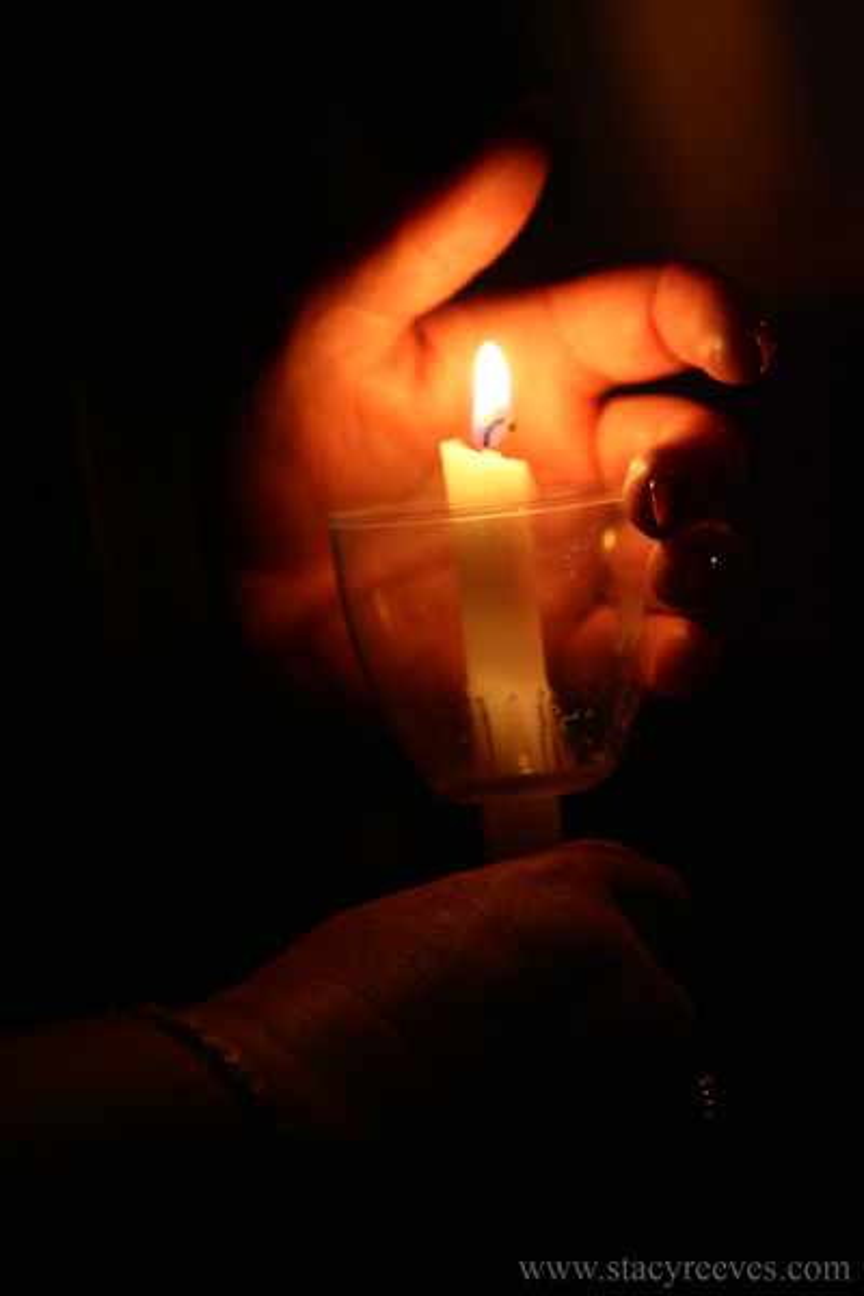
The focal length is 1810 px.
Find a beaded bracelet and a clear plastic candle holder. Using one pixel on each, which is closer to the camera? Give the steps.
Beaded bracelet: at (217, 1063), depth: about 37.2 cm
Clear plastic candle holder: at (500, 638), depth: about 42.5 cm
Comparison: 37.2 < 42.5
Closer to the camera: beaded bracelet
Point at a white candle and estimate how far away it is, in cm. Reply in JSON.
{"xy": [502, 621], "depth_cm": 42.3}
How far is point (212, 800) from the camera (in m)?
0.490
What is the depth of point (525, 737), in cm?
43.0
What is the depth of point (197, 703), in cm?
48.3
